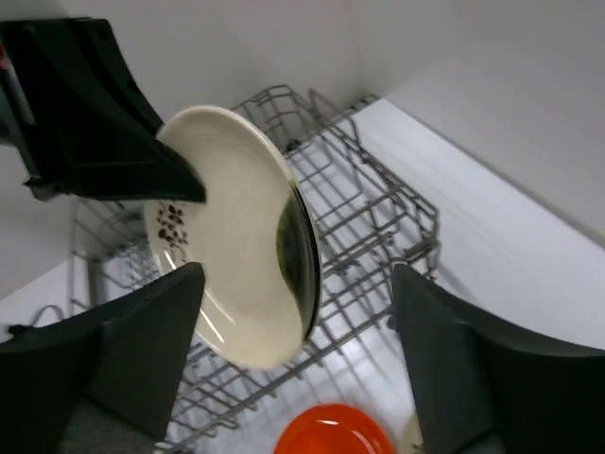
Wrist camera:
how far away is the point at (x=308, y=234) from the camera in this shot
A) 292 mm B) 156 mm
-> B)
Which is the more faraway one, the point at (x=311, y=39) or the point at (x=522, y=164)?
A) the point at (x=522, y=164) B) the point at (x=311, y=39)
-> B)
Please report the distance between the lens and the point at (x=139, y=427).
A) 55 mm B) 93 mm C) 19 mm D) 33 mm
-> B)
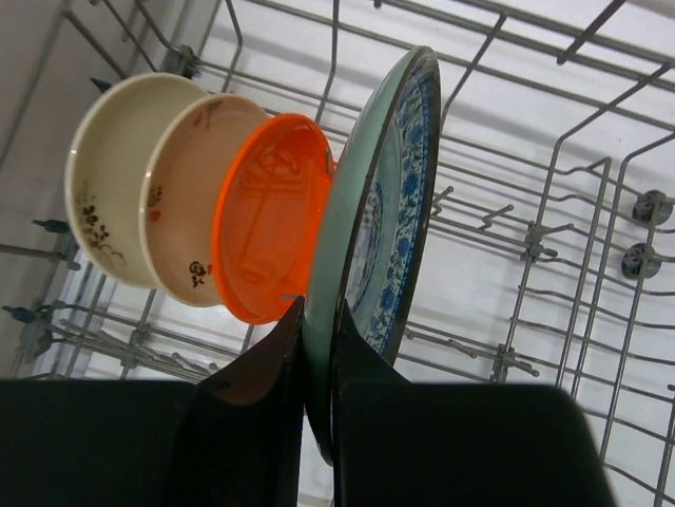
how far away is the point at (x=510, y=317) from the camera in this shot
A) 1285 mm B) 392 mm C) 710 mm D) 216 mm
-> B)
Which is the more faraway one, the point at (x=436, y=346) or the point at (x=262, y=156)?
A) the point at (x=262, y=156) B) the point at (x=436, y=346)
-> B)
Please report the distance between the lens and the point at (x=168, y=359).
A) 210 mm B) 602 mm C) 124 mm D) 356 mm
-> D)
